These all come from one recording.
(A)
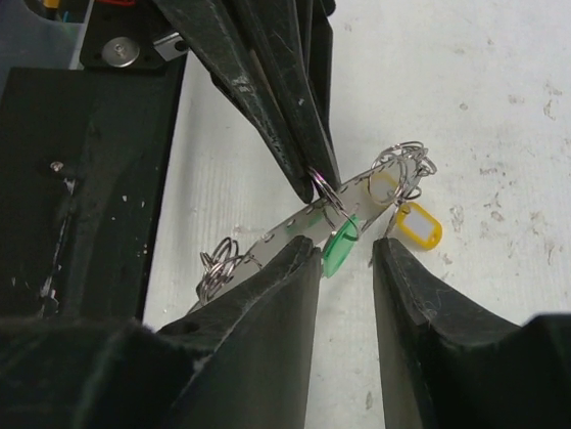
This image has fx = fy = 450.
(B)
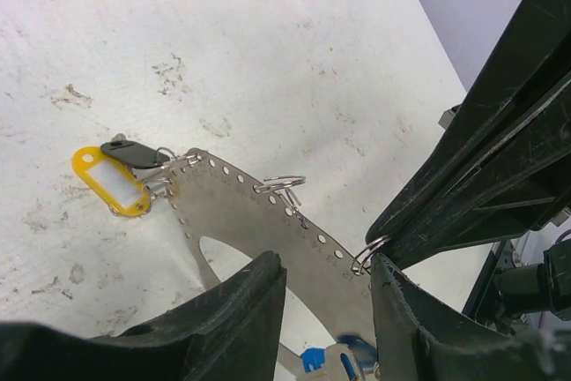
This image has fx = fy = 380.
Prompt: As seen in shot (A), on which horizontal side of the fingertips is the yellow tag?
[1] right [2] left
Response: [1]

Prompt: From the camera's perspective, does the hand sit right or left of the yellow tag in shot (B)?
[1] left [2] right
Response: [2]

